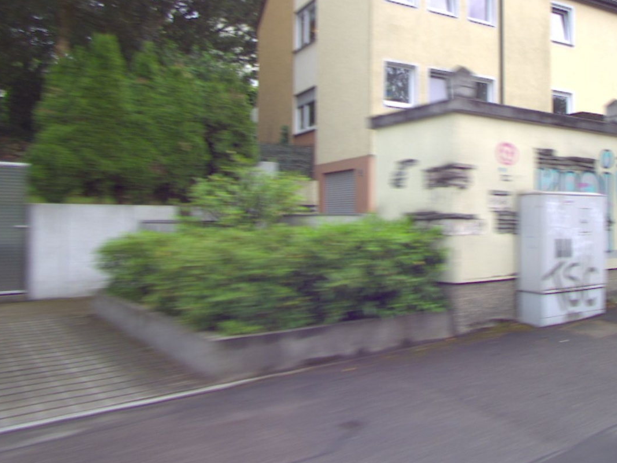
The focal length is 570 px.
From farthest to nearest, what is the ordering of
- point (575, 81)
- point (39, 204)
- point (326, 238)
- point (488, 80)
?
point (575, 81), point (488, 80), point (39, 204), point (326, 238)

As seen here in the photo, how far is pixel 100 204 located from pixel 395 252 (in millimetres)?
7163

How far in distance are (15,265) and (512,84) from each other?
13117 mm

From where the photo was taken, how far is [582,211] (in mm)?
6235

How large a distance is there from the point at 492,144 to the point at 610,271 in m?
2.63

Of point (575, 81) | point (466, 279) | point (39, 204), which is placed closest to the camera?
point (466, 279)

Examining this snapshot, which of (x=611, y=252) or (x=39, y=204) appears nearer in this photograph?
(x=611, y=252)

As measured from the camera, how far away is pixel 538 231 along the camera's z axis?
6.07 meters

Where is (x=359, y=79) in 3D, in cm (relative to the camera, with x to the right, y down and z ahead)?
(135, -378, 1466)

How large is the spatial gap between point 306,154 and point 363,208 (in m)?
10.7

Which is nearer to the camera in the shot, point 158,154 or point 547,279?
point 547,279

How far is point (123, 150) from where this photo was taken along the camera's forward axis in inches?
404

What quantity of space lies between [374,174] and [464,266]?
1798 millimetres

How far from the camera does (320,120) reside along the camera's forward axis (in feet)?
55.5

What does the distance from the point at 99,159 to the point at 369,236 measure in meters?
5.91

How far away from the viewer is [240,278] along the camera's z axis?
210 inches

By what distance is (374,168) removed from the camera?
718cm

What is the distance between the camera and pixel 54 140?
32.4 feet

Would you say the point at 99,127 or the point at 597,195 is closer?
the point at 597,195

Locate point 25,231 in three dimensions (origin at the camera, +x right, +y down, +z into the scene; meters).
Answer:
(-4.41, -0.02, 9.75)

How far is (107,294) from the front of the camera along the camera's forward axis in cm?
754

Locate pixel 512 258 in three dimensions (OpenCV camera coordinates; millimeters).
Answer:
(2337, 302, 6343)

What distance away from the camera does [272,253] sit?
5.49 meters
